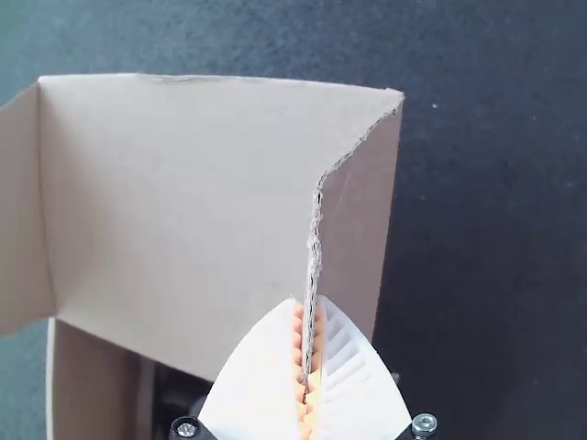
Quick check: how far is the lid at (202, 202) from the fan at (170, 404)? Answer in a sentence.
They're about 6.0 inches apart.

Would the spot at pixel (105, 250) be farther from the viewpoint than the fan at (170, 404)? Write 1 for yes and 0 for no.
0

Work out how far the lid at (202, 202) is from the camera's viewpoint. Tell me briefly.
7.4 inches, roughly.

